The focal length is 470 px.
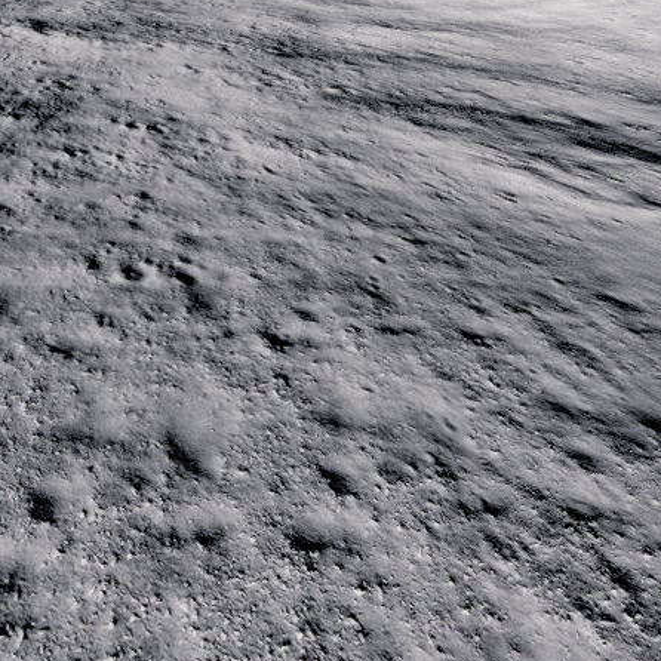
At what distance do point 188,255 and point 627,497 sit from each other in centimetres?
1020

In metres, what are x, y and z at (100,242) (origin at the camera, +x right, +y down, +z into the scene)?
(-5.87, -2.26, 11.85)

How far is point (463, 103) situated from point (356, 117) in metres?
8.57

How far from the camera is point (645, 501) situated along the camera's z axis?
753cm

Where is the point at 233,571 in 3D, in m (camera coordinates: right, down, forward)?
(-1.23, 3.03, 6.09)

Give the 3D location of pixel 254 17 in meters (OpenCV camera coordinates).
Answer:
(-8.56, -35.01, 51.35)

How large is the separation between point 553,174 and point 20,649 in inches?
831

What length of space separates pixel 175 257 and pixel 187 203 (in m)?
3.12

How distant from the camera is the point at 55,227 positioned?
12.2 meters

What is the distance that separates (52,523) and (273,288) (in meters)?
6.35

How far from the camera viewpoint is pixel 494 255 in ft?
43.6

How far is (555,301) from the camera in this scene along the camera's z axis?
38.5ft

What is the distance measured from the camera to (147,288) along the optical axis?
415 inches

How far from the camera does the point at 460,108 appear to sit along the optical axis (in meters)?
26.6

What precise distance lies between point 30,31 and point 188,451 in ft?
133

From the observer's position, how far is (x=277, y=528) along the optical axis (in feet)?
21.6

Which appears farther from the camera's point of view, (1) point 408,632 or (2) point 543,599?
(2) point 543,599

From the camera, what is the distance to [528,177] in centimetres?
1865

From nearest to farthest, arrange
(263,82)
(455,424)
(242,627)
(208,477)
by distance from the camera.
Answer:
(242,627)
(208,477)
(455,424)
(263,82)

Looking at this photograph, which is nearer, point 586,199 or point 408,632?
point 408,632

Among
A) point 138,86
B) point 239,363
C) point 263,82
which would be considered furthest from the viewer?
point 263,82

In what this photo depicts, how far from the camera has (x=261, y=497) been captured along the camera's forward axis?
6906 millimetres

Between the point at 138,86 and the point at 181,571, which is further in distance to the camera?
the point at 138,86
